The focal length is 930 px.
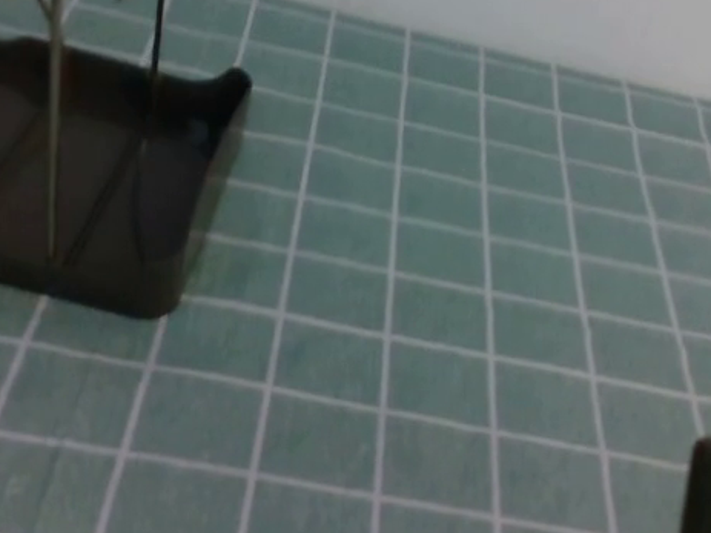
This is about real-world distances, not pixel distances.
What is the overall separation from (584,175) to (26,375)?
0.311 meters

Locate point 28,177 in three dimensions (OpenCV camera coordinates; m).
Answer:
(-0.146, -0.040, 0.425)

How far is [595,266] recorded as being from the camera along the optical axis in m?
0.468

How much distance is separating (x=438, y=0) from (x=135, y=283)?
294 millimetres

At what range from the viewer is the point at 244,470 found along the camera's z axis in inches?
13.77

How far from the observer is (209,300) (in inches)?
15.76

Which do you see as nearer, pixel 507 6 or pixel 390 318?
pixel 390 318

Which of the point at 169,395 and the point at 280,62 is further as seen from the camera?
the point at 280,62

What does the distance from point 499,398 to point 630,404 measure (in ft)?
0.202

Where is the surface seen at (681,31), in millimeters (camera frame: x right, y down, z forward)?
(200, -145, 569)

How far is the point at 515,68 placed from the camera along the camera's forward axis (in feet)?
1.881

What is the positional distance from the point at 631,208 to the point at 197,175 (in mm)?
234

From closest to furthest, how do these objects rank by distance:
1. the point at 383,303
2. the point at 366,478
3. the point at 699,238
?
1. the point at 366,478
2. the point at 383,303
3. the point at 699,238

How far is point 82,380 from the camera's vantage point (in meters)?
0.361

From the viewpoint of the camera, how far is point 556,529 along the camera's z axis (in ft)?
1.186

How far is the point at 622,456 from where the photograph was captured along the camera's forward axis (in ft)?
1.284

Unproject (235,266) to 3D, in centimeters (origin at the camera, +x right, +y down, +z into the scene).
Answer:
(-5.3, 0.0, 41.6)

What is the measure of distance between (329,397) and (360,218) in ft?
0.351

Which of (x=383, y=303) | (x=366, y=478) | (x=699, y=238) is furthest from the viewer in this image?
(x=699, y=238)

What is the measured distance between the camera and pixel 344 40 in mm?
552

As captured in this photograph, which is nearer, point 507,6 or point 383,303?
point 383,303

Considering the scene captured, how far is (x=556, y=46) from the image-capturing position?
0.583 m

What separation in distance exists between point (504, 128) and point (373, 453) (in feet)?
0.777
